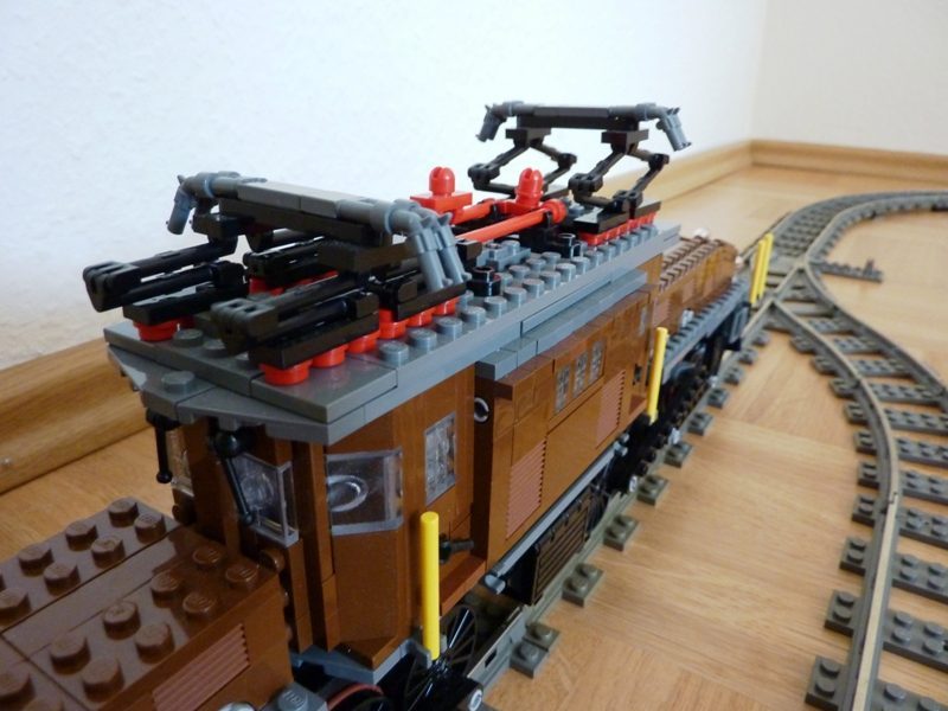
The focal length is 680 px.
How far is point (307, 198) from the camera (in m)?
0.12
